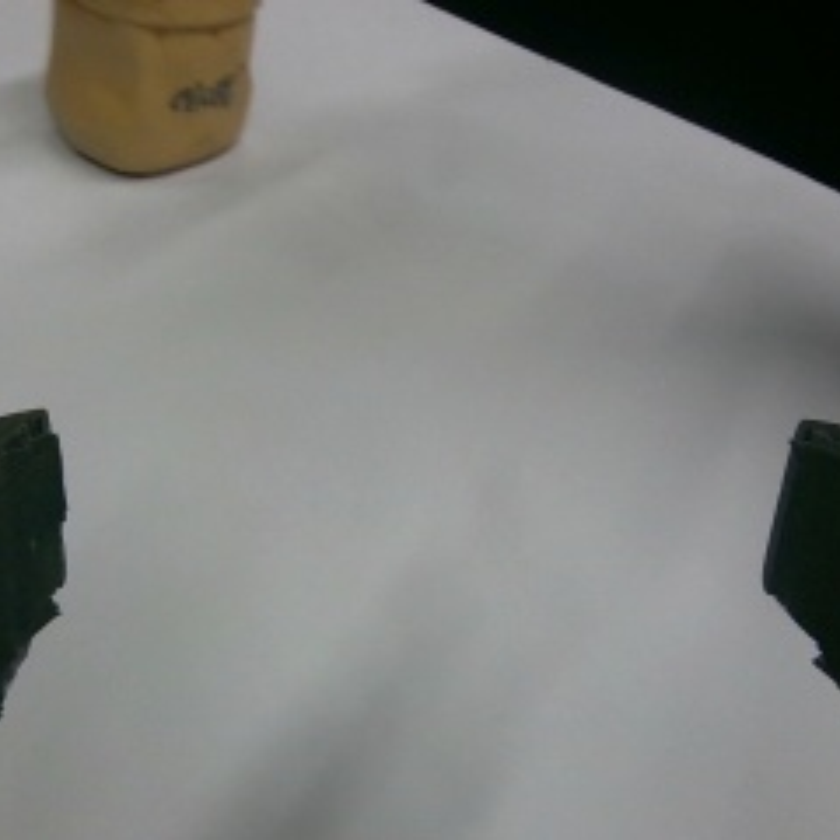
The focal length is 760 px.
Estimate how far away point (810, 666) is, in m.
0.219
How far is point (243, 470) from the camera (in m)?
0.224
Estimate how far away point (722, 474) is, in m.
0.265
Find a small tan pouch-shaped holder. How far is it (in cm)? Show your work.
Position in the image: (148, 57)
Endpoints: (47, 87), (250, 87)
Size in pixels = 250 − 47 = 203 px
Real size ≈ 8.0 cm
Depth = focal length × real size / size in pixels = 760 × 8.0 / 203 = 30.0 cm
